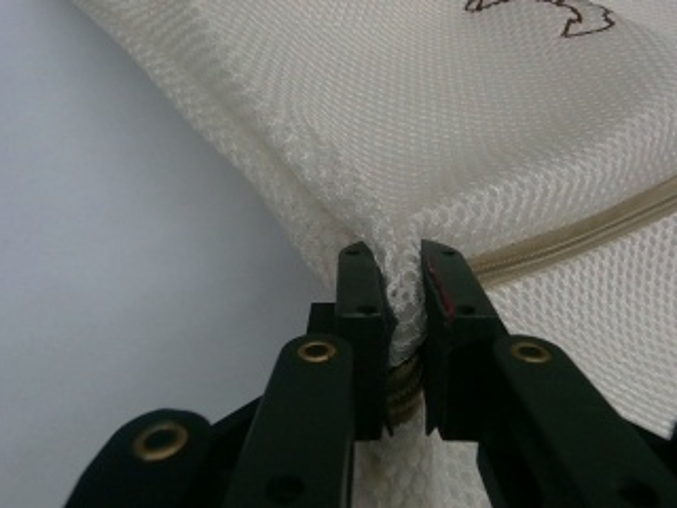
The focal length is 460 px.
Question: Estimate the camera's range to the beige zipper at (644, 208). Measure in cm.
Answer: It's roughly 16.3 centimeters from the lens.

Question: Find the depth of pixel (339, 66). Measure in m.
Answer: Somewhere near 0.181 meters.

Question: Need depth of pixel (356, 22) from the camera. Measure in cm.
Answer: 19.1 centimeters.

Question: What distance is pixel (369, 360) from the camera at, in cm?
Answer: 7.8 centimeters or so.

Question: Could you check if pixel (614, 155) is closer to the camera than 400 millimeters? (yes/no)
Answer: yes

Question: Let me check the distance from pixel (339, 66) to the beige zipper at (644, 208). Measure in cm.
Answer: Somewhere around 12.6 centimeters.

